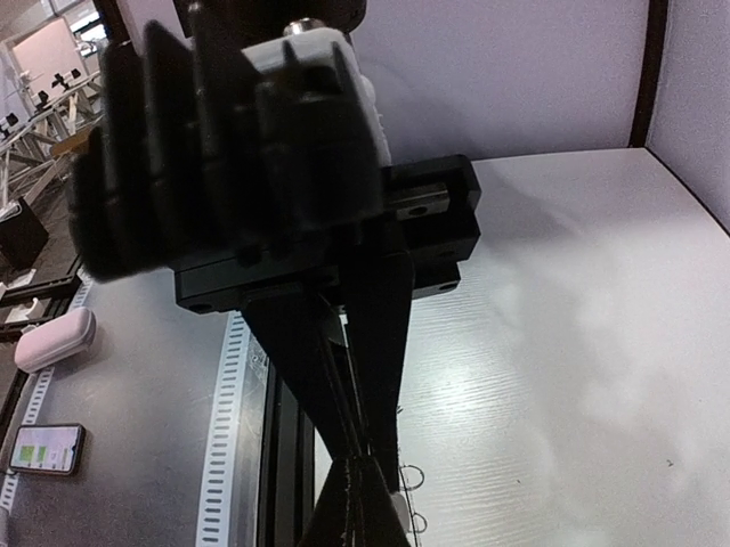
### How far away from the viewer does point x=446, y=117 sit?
Estimated at 68.5 cm.

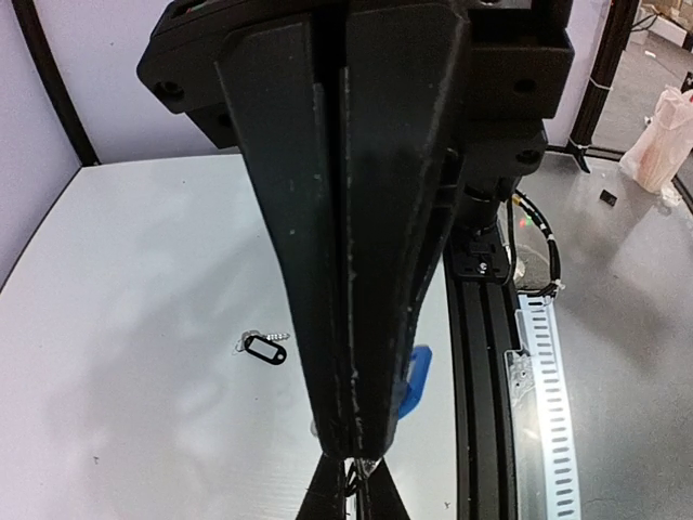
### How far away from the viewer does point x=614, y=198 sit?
Estimated at 50.5 cm.

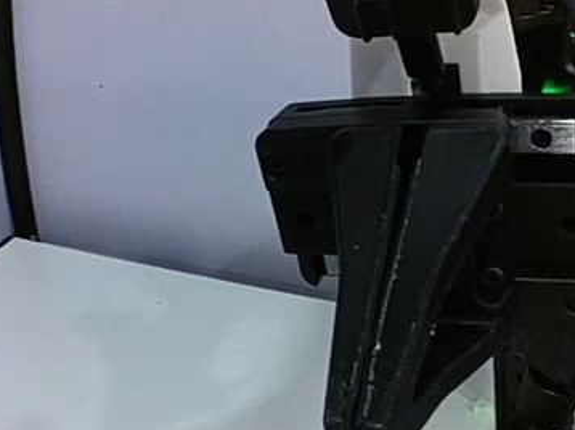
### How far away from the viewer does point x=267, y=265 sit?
Estimated at 75.0 cm.

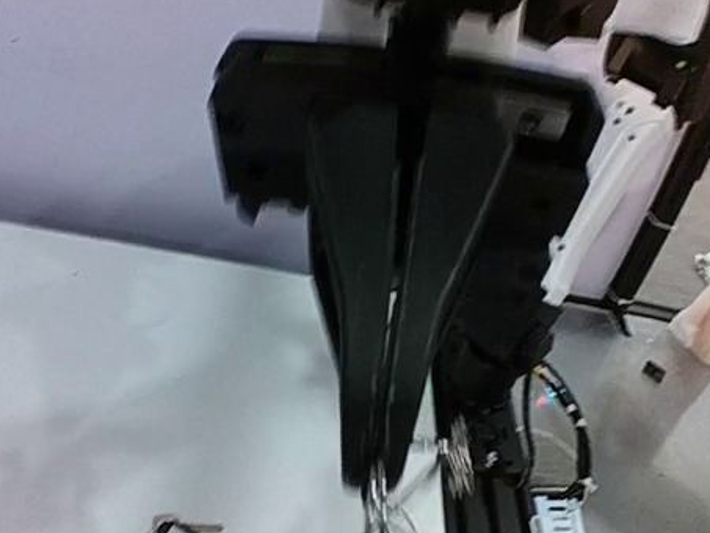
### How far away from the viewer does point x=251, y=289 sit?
Estimated at 59.5 cm.

